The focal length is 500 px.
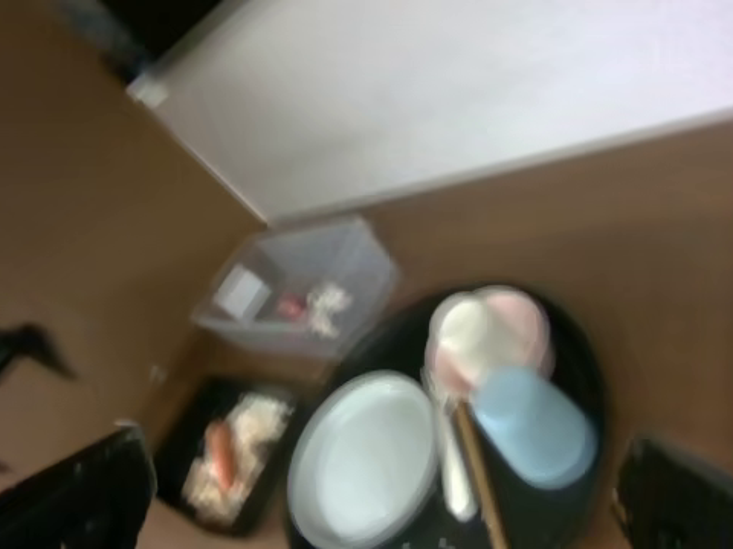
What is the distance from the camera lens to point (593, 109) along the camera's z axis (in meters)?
0.60

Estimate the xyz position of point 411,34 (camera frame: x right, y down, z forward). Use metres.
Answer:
(0.058, -0.307, 0.626)

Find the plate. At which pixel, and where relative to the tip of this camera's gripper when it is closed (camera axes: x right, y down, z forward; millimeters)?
(365, 456), offset (-4, 160, 433)

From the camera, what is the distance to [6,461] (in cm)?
77.7

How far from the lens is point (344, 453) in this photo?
548 mm

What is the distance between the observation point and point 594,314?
0.47m

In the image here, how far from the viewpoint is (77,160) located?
865mm

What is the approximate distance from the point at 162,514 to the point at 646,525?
0.74 m

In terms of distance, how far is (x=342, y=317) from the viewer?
0.67m

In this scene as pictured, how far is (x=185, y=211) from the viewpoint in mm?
1015

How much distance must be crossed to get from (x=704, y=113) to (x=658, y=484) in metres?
0.61

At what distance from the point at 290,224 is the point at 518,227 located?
601 mm

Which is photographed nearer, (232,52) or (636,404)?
(636,404)

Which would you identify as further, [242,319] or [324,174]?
[324,174]

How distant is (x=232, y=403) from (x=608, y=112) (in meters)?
0.65

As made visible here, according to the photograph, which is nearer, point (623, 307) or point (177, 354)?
point (623, 307)

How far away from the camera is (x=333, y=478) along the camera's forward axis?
53.6cm

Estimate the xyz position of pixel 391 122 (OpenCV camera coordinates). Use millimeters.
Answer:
(40, -236, 767)
